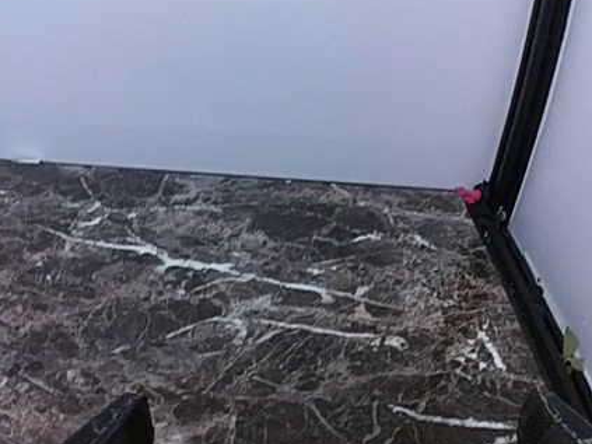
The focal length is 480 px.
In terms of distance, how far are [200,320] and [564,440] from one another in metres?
0.29

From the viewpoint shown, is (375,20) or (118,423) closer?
(118,423)

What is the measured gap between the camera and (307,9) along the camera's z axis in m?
0.44

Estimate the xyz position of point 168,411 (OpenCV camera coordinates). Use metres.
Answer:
(-0.079, 0.116, 0.273)

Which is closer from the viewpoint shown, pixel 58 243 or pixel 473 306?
pixel 473 306

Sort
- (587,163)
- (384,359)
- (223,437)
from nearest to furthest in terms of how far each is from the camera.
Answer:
(223,437) < (384,359) < (587,163)

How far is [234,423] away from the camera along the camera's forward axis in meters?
0.27

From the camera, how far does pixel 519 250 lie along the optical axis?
50.2cm

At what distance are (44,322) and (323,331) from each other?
8.10 inches

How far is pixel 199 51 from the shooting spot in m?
0.46

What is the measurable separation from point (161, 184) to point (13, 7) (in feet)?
0.87

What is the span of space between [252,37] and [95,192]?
0.22 m

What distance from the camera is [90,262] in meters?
0.38

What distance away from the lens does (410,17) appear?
0.44 metres

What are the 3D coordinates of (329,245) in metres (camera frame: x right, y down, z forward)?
(0.029, 0.021, 0.420)

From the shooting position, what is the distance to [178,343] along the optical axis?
317 millimetres

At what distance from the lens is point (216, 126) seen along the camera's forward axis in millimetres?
509

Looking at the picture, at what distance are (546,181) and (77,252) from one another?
0.46 m

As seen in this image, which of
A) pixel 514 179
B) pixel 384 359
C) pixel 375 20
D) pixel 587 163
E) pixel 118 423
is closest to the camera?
pixel 118 423

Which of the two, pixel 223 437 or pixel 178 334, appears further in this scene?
pixel 178 334

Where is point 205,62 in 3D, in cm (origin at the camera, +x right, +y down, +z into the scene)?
(-9.5, -16.2, 46.8)

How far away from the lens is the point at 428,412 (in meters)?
0.28
